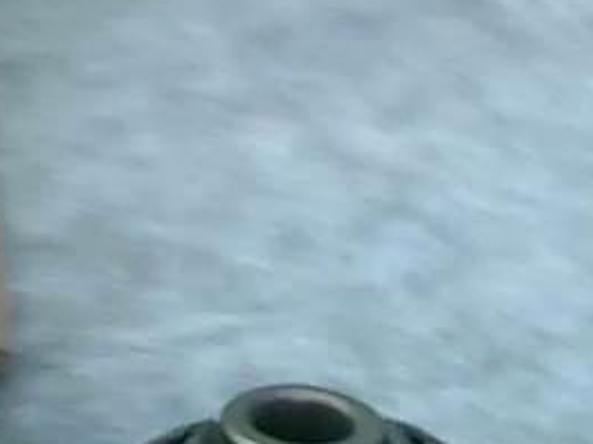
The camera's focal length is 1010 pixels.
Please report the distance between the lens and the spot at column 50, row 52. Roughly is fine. Looks like 243mm.
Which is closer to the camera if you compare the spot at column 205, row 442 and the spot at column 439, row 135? The spot at column 205, row 442 sits closer.
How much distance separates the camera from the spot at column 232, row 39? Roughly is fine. Approximately 225mm.
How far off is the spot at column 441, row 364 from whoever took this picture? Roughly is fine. Close to 185mm.
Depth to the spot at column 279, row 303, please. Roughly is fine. 201mm.
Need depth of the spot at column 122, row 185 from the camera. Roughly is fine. The spot at column 122, row 185 sits about 224mm away.
